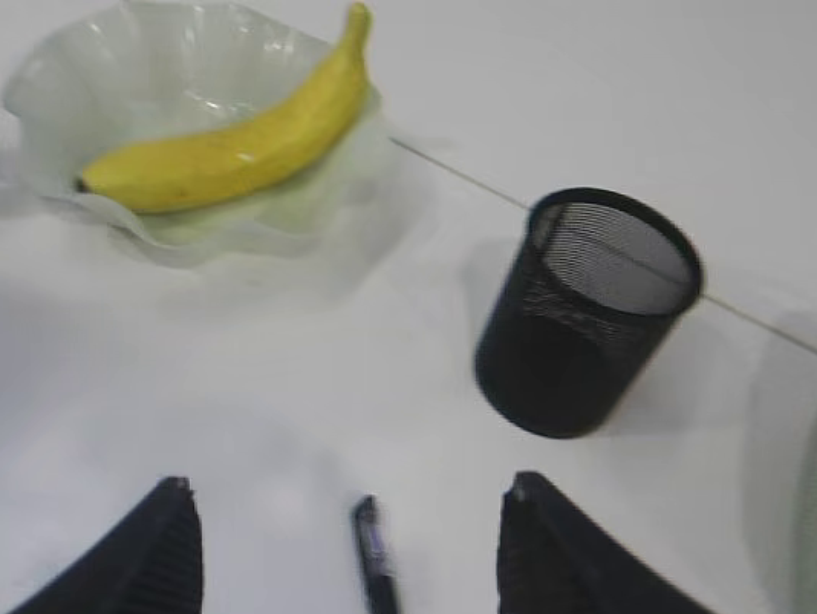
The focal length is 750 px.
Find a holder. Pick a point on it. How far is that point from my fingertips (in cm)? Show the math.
Where the fingertips would meet: at (347, 496), depth ≈ 12.1 cm
Holder: at (589, 314), depth ≈ 32.7 cm
Ahead = object depth - fingertip depth = 32.7 - 12.1 = 20.6 cm
Right of the fingertips ≈ 10.3 cm
Down from the fingertips ≈ -3.6 cm
Straight-line distance = √(ahead² + right² + down²) = √(20.6² + 10.3² + (-3.6)²) = 23.3 cm
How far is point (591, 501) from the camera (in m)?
0.381
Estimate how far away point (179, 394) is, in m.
0.386
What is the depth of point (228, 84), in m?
0.517
